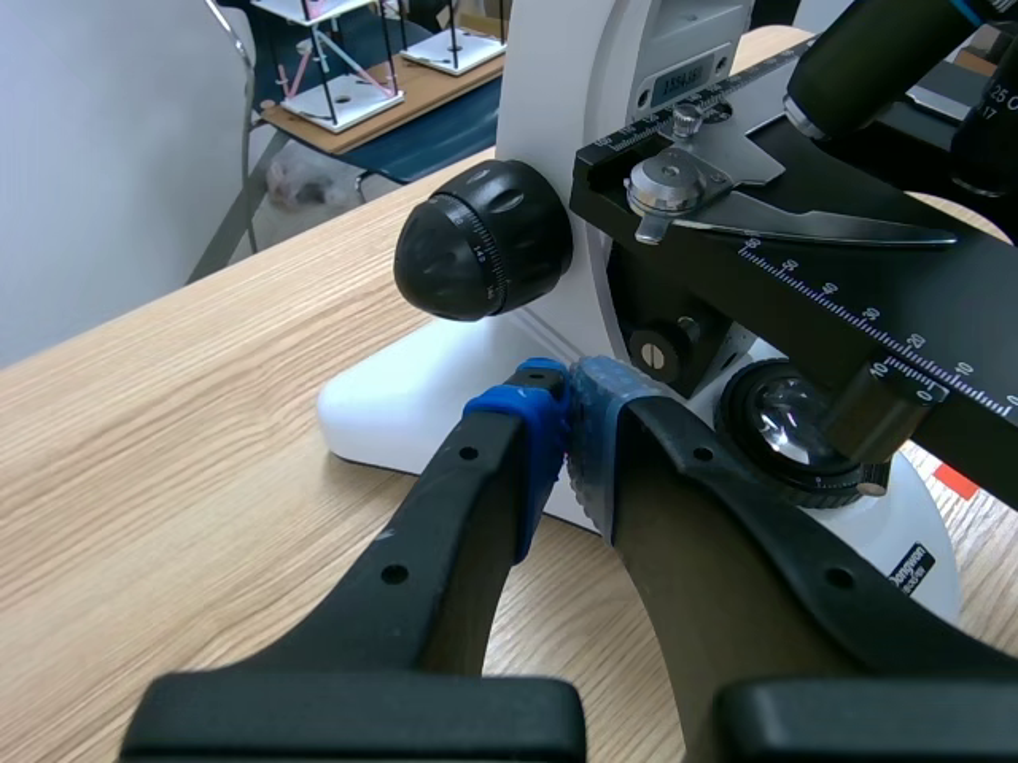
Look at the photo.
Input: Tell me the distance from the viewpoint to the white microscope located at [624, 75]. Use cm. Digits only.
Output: 17.5
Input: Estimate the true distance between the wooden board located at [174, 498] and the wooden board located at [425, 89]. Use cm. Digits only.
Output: 98.8
